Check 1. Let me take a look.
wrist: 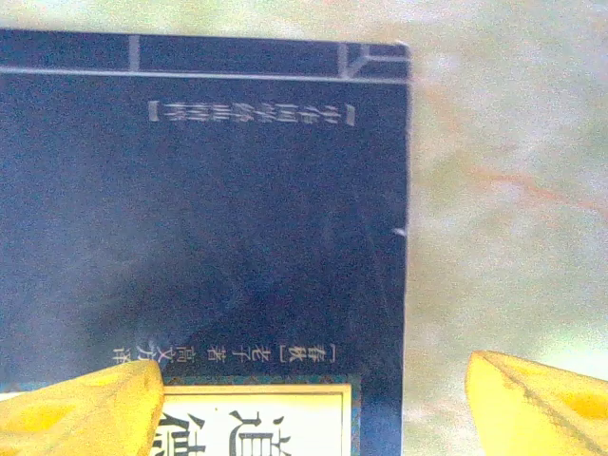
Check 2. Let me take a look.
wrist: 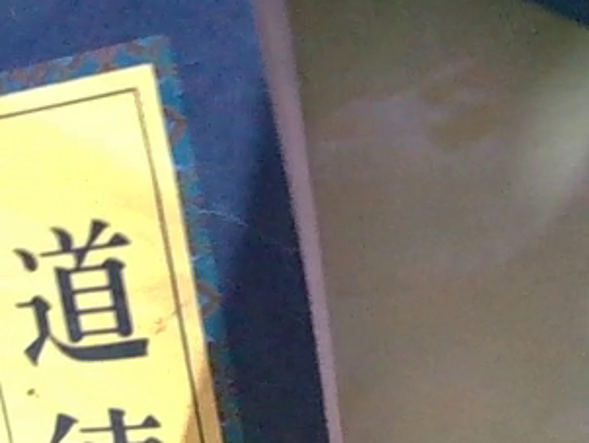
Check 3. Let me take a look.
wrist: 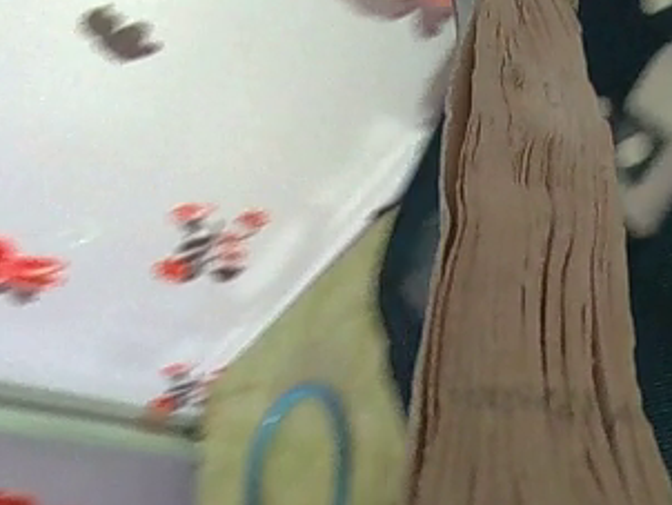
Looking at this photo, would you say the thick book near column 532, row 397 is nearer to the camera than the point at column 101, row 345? Yes.
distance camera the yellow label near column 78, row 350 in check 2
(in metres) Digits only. 0.087
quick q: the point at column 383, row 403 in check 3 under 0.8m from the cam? Yes.
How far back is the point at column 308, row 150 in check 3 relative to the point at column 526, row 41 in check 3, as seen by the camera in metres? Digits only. 0.515
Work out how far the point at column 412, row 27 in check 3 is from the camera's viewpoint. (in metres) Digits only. 0.530
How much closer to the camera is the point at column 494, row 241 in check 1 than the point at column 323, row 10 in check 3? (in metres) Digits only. 0.416
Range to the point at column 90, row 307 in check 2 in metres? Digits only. 0.086
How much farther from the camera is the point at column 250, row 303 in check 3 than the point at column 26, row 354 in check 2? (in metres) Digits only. 0.684
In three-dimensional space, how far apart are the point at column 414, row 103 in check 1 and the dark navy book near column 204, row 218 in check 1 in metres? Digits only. 0.064
